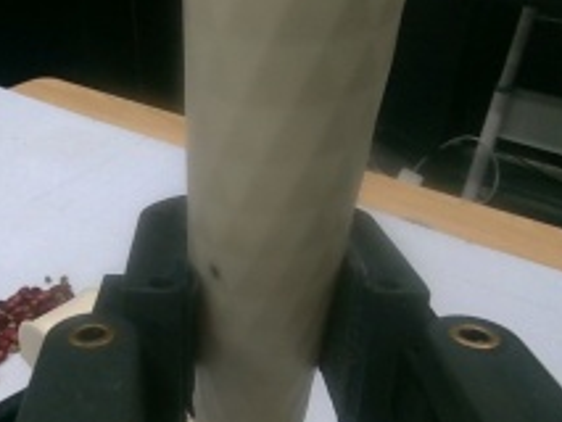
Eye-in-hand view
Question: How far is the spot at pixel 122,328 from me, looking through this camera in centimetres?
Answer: 7.0

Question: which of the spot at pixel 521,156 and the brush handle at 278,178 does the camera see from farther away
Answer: spot at pixel 521,156

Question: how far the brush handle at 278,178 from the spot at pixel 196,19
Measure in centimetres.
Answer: 2.0

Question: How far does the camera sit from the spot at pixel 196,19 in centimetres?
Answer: 6.2

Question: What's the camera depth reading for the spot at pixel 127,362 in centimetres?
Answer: 6.4

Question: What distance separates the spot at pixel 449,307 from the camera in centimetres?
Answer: 39.3

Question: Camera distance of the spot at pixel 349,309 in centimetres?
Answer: 8.2

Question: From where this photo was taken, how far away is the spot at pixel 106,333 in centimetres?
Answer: 6.9

